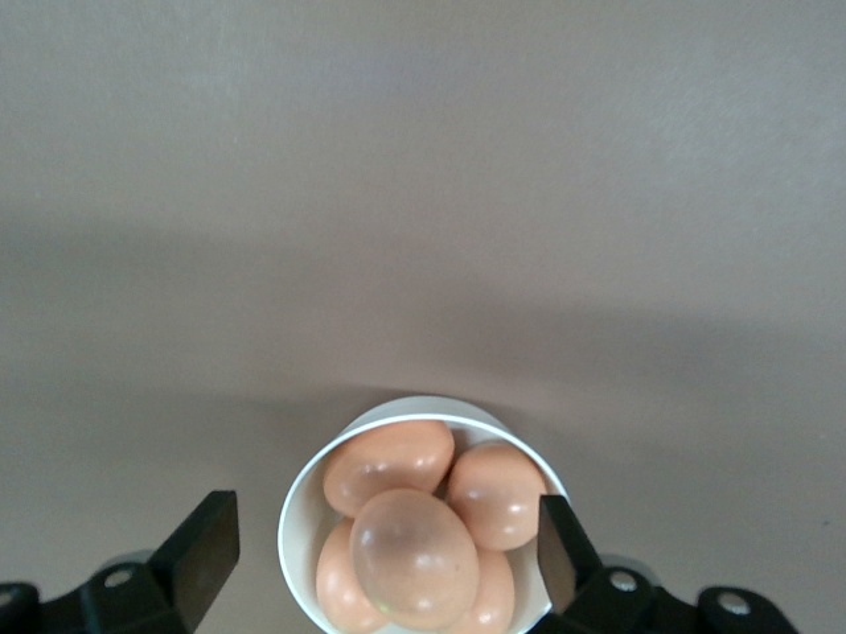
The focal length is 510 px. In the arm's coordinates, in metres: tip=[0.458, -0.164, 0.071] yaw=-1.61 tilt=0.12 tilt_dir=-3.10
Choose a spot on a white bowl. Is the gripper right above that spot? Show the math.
White bowl: pixel (307, 521)
Going straight down, the gripper lands at: (397, 440)
Offset right in the image ~ -0.040 m
Offset up in the image ~ -0.041 m
Image right, in the arm's axes = (cos(yaw), sin(yaw)) = (cos(-1.61), sin(-1.61)) = (-0.039, -0.999)
Image up, in the arm's axes = (-sin(yaw), cos(yaw)) = (0.999, -0.039)
Move = offset right * image right + offset up * image up = -0.040 * (-0.039, -0.999) + (-0.041) * (0.999, -0.039) = (-0.039, 0.042) m
New position = tip + move = (0.458, -0.164) + (-0.039, 0.042) = (0.419, -0.122) m
Length of the move = sqrt((-0.039)**2 + 0.042**2) = 0.057 m
Lined up (within 0.02 m)? 0.057 >= 0.02, so no
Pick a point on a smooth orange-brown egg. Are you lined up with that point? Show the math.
Smooth orange-brown egg: pixel (406, 455)
Going straight down, the gripper lands at: (397, 440)
Offset right in the image ~ 0.003 m
Offset up in the image ~ -0.006 m
Image right, in the arm's axes = (cos(yaw), sin(yaw)) = (cos(-1.61), sin(-1.61)) = (-0.039, -0.999)
Image up, in the arm's axes = (-sin(yaw), cos(yaw)) = (0.999, -0.039)
Move = offset right * image right + offset up * image up = 0.003 * (-0.039, -0.999) + (-0.006) * (0.999, -0.039) = (-0.006, -0.003) m
New position = tip + move = (0.458, -0.164) + (-0.006, -0.003) = (0.452, -0.167) m
Length of the move = sqrt((-0.006)**2 + (-0.003)**2) = 0.007 m
Lined up (within 0.02 m)? 0.007 < 0.02, so yes
